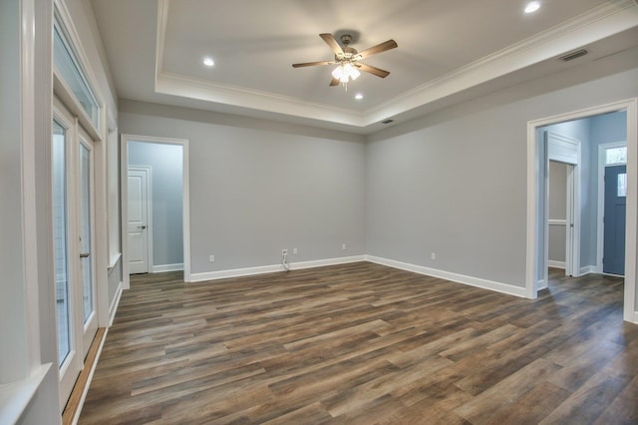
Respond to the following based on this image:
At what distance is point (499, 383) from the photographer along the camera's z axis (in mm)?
2197

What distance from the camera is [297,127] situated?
20.2 ft

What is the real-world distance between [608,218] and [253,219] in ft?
21.5

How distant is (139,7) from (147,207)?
425 centimetres

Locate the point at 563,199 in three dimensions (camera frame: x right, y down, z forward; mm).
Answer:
(5009, -275, 6141)

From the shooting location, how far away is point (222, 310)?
3.74 m

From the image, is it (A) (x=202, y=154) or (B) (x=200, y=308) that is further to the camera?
(A) (x=202, y=154)

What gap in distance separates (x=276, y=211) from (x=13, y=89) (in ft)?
15.9

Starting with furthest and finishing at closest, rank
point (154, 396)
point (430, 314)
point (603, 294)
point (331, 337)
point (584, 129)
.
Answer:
point (584, 129) → point (603, 294) → point (430, 314) → point (331, 337) → point (154, 396)

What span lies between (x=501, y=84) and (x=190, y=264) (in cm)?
556

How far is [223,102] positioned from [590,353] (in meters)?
5.48

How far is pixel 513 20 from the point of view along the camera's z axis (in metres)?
3.18

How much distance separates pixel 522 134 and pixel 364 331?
11.5 ft

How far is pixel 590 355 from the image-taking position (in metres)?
2.60

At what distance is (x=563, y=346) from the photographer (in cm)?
276

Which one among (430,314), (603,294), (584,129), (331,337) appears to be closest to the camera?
(331,337)

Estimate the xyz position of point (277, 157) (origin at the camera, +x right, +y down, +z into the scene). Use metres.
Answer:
(-0.82, -1.10, 5.94)

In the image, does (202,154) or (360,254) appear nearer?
(202,154)

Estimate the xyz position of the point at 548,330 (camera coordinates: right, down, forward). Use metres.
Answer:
(2.38, 1.23, 3.11)

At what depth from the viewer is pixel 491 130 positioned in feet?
15.0

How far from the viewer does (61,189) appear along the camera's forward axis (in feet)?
7.05

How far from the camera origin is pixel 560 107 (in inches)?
150

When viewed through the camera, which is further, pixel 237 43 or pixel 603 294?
pixel 603 294
